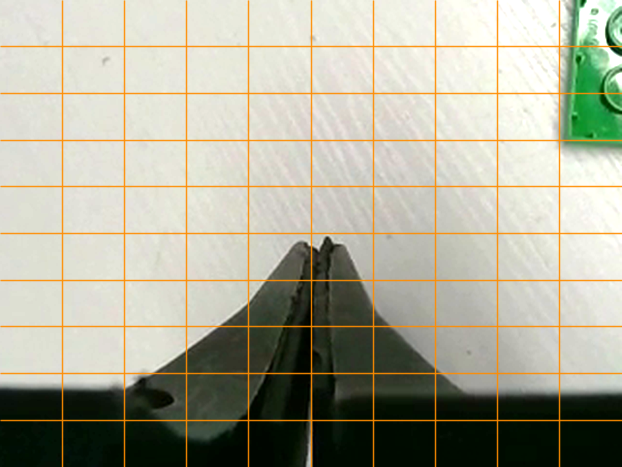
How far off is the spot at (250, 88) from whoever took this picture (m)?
0.238 m

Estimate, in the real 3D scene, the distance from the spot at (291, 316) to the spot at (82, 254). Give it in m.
0.172 m

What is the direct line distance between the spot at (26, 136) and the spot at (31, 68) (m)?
0.023 m

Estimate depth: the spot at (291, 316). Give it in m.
0.107 m

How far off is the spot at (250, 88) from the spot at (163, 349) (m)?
0.090 m

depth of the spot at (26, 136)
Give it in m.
0.265 m

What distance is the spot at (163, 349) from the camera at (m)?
0.255 m

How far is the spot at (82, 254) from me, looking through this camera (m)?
0.262 m

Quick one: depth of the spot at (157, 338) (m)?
0.255 m

